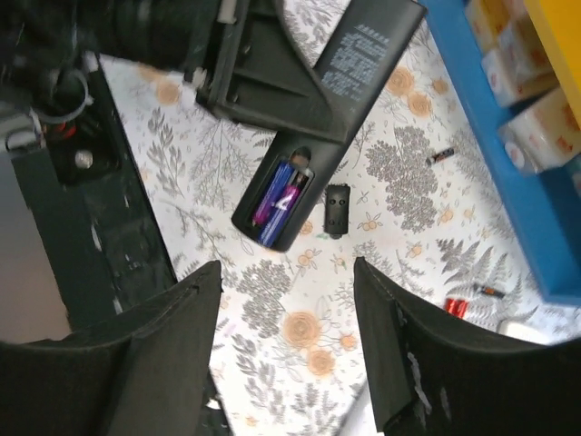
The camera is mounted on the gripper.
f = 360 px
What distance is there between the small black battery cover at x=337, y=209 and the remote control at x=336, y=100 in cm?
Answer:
Approx. 20.1 cm
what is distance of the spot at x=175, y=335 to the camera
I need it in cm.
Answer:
Approx. 8.8 cm
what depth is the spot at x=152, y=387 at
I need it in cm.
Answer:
Approx. 7.4 cm
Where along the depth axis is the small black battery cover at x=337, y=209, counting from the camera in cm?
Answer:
Approx. 41.6 cm
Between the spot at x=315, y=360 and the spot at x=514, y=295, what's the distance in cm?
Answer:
Approx. 24.9 cm
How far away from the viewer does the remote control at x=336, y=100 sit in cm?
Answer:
Approx. 22.7 cm
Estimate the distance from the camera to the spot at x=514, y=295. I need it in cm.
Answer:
Approx. 42.2 cm
